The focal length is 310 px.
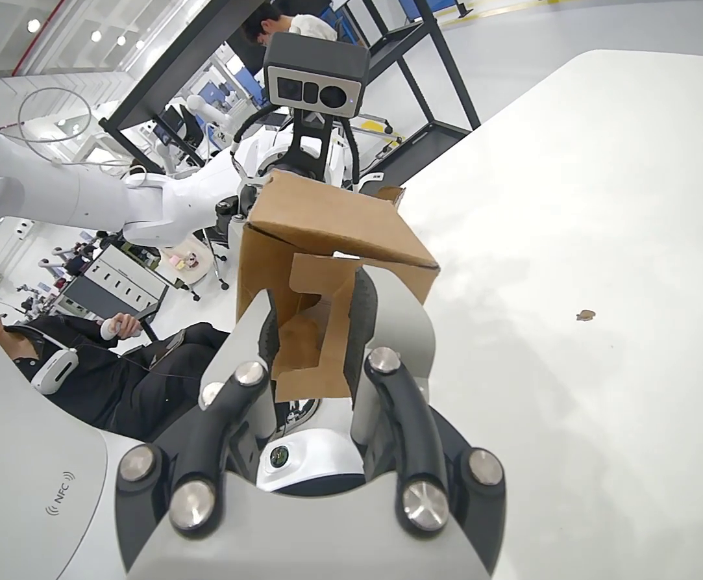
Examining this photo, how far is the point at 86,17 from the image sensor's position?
3.489 m

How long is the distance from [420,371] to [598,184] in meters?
0.386

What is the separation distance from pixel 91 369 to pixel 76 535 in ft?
2.574

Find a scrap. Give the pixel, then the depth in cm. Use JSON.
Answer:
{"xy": [584, 316], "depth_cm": 28.1}

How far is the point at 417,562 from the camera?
5.2 cm

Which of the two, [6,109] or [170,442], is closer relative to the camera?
[170,442]

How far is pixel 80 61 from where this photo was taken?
3764 mm

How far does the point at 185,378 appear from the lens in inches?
34.96

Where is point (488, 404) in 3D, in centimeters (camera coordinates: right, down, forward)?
(11.4, 9.9, 28.2)

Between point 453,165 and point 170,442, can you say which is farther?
point 453,165

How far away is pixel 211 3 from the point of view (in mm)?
621

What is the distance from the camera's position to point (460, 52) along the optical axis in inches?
100.08

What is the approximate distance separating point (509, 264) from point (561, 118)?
27.6 centimetres

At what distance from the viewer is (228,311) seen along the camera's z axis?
202.6 centimetres

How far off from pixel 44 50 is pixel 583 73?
6.152 metres

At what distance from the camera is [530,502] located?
227 millimetres

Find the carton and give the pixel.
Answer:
(333, 227)

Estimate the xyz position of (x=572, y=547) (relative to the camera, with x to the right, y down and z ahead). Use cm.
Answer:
(13.7, 16.0, 20.1)

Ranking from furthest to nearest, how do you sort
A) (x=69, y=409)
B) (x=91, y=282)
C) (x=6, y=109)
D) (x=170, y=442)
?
1. (x=6, y=109)
2. (x=91, y=282)
3. (x=69, y=409)
4. (x=170, y=442)
